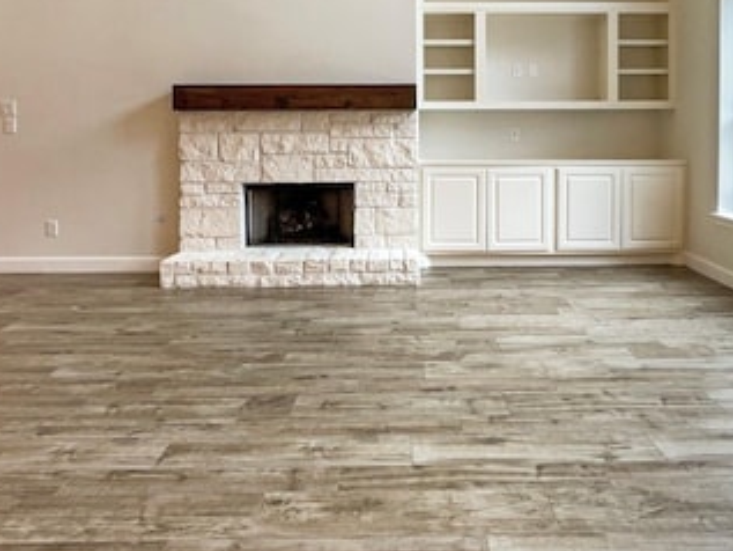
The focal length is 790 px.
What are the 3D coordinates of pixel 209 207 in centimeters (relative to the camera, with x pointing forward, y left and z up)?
(639, 125, 57)

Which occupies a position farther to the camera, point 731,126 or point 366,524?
point 731,126

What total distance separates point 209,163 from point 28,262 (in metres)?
1.74

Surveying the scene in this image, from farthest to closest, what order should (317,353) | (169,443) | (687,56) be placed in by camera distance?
(687,56)
(317,353)
(169,443)

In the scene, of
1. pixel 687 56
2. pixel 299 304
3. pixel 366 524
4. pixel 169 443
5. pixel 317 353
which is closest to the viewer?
pixel 366 524

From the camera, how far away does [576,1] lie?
6.86 m

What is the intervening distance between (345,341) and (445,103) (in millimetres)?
3129

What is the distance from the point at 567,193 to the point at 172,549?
5065 millimetres

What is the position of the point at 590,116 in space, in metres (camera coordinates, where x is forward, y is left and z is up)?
(6.99, -2.05, 1.45)

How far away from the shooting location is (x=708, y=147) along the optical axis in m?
5.99

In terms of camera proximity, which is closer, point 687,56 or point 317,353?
point 317,353

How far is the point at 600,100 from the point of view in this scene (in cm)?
688

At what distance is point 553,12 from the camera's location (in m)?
6.67

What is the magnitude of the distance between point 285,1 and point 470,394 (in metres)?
4.17

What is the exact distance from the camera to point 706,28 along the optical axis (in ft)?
19.4

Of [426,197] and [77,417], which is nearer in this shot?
[77,417]

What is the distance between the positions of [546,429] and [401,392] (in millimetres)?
709

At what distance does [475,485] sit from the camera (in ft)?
8.31

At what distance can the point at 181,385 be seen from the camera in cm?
364

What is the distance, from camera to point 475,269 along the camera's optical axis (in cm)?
656

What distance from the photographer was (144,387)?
11.9 feet

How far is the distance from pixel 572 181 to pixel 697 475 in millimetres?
4272

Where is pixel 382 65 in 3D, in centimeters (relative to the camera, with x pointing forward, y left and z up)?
(636, -14, 173)
